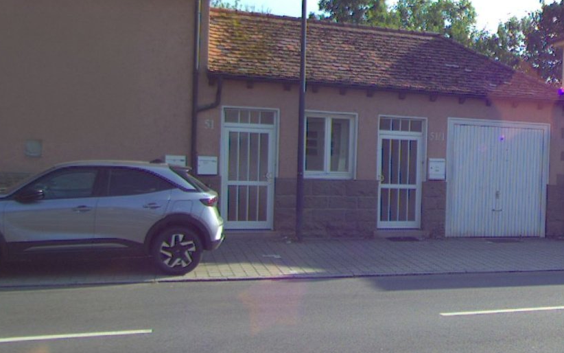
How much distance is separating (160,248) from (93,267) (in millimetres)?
1195

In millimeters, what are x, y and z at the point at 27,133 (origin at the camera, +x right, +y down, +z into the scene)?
(-4318, -718, 13167)

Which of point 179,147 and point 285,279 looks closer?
point 285,279

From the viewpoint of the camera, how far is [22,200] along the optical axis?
9982 mm

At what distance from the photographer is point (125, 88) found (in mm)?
13382

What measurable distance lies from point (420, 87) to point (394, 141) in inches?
49.9

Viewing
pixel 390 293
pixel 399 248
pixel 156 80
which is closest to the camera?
pixel 390 293

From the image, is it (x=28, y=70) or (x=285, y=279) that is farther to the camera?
(x=28, y=70)

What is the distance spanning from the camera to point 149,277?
10049mm

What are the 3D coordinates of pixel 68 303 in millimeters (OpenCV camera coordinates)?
(-2326, 1380, 8355)

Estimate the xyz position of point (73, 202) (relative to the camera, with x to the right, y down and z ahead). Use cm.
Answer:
(-273, 35, 1005)

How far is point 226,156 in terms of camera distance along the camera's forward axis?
548 inches

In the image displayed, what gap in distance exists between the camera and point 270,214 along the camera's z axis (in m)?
13.9

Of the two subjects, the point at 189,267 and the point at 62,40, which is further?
the point at 62,40

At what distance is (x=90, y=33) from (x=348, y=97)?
4863 millimetres

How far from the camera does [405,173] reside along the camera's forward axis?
51.3 ft

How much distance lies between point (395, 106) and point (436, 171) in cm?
161

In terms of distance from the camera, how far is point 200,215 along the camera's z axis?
10.3 metres

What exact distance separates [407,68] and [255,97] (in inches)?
140

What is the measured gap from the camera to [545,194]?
14864mm

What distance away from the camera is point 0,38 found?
13062 mm

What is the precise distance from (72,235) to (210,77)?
4642 mm

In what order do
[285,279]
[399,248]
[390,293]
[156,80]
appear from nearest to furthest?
[390,293] < [285,279] < [399,248] < [156,80]
